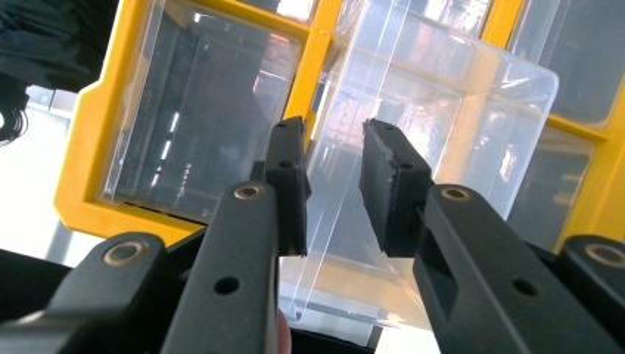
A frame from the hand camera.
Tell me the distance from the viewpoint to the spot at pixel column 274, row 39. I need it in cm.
17.5 cm.
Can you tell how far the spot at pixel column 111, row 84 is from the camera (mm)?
155 mm.
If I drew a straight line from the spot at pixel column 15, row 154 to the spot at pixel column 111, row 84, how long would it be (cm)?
188.4 cm.
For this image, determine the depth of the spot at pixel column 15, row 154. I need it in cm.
150.6 cm.
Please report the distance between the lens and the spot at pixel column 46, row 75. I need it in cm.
131.1 cm.
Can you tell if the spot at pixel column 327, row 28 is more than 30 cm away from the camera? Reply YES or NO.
NO.
